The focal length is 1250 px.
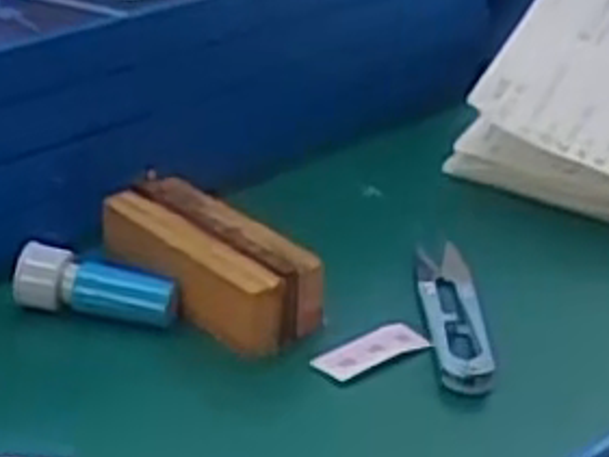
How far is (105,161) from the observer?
0.515 m

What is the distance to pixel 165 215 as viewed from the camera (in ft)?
1.611

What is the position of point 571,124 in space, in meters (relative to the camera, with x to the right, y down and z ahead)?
(0.121, -0.047, 0.573)

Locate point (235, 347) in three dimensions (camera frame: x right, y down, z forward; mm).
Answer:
(-26, 45, 469)

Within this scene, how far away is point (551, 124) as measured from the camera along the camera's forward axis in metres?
0.574

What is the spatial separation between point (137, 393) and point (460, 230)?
0.642 ft

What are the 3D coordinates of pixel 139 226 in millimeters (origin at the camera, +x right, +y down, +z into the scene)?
(-65, -1, 494)

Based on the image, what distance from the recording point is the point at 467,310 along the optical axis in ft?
1.616

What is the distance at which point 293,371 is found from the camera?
0.465m

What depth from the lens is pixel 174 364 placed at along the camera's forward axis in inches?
18.65

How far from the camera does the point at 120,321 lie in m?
0.478

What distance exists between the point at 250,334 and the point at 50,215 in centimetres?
11.2

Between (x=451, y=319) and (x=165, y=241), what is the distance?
0.115 m

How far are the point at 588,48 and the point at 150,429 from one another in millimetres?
287

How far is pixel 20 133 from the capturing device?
1.621ft

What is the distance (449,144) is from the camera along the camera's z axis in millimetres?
624

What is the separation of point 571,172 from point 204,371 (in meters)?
0.199
